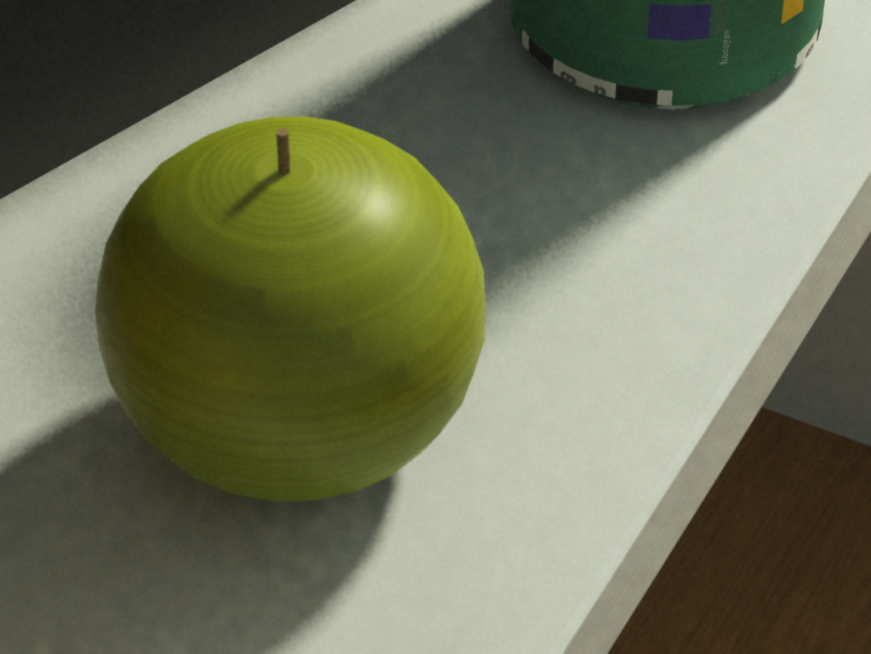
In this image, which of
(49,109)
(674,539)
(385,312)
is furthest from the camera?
(49,109)

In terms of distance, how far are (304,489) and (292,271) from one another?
50mm

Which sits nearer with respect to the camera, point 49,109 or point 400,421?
point 400,421

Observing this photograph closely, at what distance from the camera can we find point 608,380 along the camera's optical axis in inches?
23.60

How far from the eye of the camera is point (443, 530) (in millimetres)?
566

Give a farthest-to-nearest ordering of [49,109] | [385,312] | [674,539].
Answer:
[49,109] > [674,539] > [385,312]

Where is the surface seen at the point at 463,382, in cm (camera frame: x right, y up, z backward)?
(0.6, -1.2, -54.9)

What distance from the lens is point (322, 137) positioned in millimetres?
545

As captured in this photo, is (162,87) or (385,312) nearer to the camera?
(385,312)

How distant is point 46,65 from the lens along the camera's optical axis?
2.075 feet

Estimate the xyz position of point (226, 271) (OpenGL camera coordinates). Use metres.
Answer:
(-0.041, 0.011, -0.522)

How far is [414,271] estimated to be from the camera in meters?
0.531

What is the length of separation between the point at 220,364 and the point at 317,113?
159mm

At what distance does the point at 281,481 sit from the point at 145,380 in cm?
3.5

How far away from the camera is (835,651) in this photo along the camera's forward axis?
4.412 feet

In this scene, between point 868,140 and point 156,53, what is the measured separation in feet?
0.589

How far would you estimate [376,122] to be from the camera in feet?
2.187

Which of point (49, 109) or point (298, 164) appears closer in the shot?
point (298, 164)

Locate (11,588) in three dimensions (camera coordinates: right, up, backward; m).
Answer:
(-0.089, -0.055, -0.554)

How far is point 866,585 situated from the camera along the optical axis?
137.7 cm

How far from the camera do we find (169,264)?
0.528 m

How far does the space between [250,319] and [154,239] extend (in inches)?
1.13

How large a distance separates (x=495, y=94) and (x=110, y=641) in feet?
0.652
